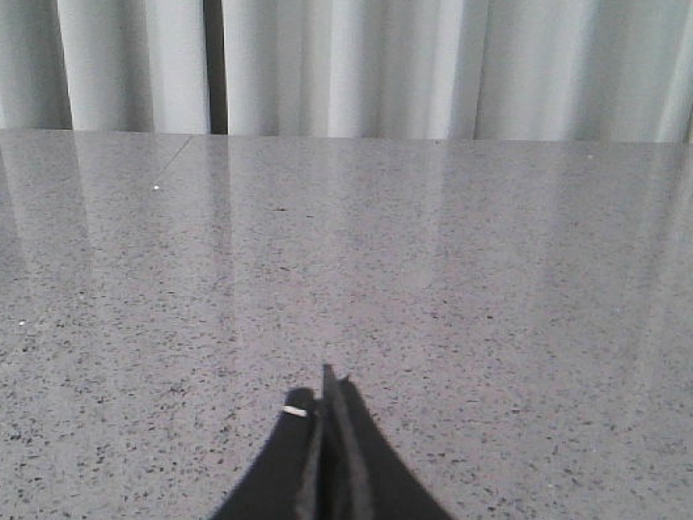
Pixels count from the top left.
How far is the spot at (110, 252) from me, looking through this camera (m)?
Somewhere near 0.408 metres.

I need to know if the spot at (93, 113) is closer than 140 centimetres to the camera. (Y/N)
Y

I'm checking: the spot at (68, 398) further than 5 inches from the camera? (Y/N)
Y

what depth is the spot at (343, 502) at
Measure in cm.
That's 7.9 centimetres.

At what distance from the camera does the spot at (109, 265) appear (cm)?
The depth is 38.9 centimetres.

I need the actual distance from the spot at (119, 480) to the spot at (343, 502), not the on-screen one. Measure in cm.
About 17.4 centimetres, straight-line.

